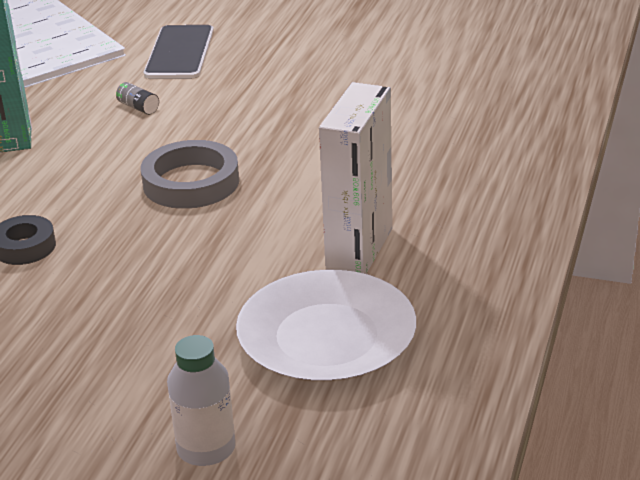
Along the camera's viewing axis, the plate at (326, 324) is 118.1 cm out.
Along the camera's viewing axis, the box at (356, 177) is 118.1 cm out.
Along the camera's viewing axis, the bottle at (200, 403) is 100.3 cm out.
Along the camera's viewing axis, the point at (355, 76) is 160.2 cm out.
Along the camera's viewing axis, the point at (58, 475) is 103.7 cm out.
